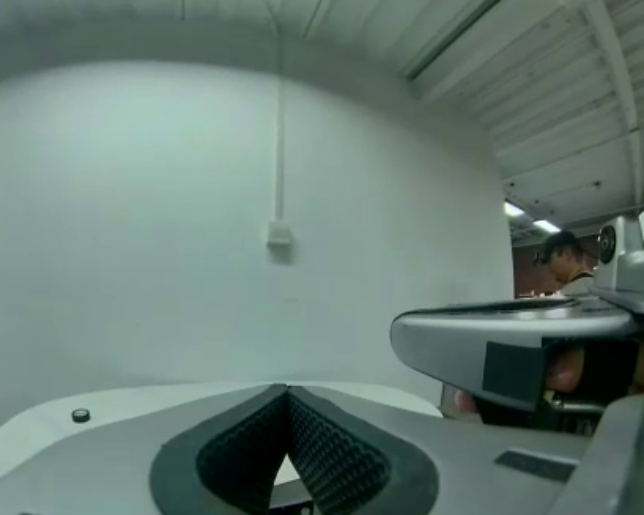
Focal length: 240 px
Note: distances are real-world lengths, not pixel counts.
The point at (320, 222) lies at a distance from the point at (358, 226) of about 19.5 cm.
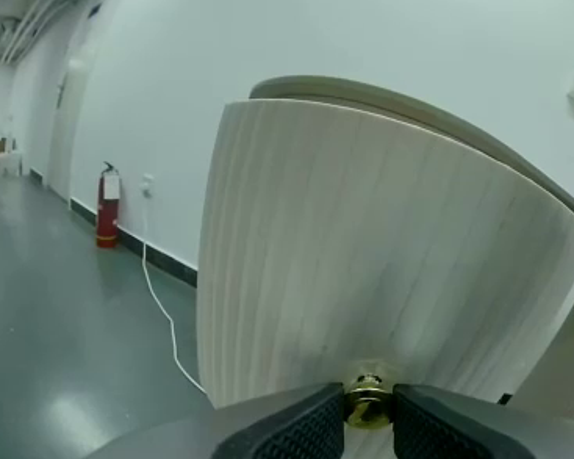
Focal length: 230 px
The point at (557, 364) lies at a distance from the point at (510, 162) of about 66.4 cm.
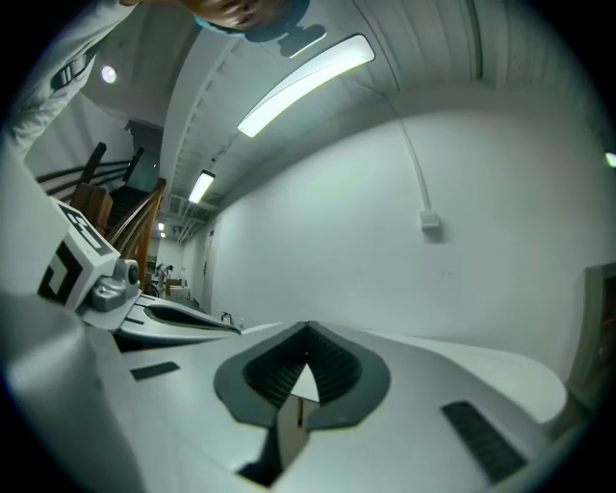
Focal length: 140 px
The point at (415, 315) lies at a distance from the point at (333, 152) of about 128.2 cm.
